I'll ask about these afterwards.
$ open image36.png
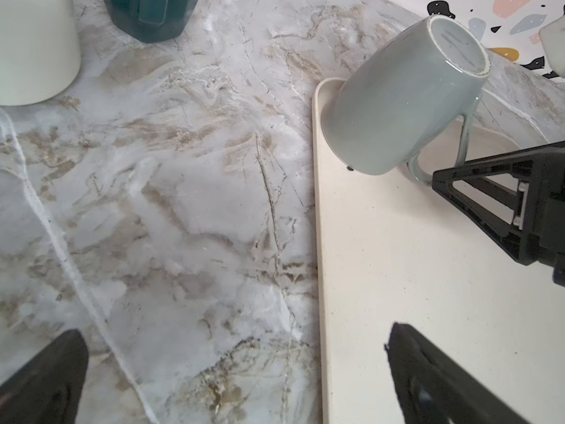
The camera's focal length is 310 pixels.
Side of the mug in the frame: right.
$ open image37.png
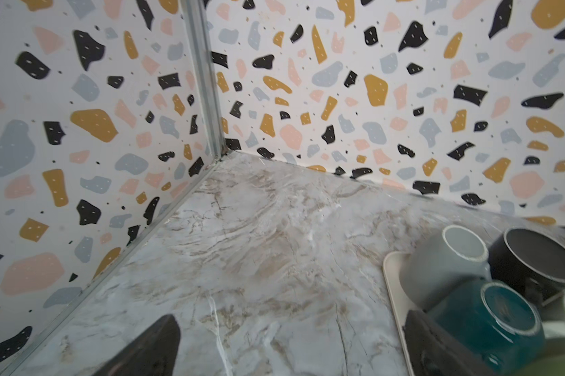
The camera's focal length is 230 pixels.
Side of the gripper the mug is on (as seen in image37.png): right
